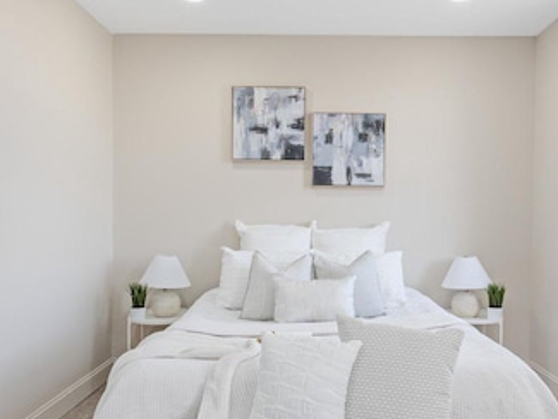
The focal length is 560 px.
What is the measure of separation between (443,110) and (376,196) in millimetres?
770

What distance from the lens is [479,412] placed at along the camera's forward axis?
1791 mm

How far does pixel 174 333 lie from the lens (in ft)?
7.84

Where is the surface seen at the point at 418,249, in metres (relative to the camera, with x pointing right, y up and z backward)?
(0.99, -0.29, -3.89)

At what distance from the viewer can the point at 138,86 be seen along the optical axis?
407 centimetres

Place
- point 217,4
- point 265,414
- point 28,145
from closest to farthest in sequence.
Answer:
point 265,414
point 28,145
point 217,4

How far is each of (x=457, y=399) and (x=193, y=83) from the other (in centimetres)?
295

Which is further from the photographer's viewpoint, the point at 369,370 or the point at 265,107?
the point at 265,107

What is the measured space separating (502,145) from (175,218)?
2.38 m

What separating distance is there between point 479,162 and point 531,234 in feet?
2.07

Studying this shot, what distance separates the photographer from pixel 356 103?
13.0 feet

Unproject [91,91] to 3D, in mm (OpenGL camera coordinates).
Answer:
(-1186, 740, -3732)

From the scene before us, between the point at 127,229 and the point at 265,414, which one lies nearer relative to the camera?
the point at 265,414

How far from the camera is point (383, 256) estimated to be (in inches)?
133

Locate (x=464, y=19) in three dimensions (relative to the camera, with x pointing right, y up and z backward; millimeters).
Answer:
(1200, 1211, -3619)

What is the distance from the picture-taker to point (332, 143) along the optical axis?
3.94 m

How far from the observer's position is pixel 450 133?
3.93 meters

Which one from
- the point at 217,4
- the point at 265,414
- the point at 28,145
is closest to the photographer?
the point at 265,414

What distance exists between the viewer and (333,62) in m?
3.99

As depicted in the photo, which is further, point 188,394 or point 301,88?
point 301,88

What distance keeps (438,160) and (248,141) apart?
1354 millimetres

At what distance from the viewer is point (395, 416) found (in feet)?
5.24

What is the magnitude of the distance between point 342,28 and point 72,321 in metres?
2.55
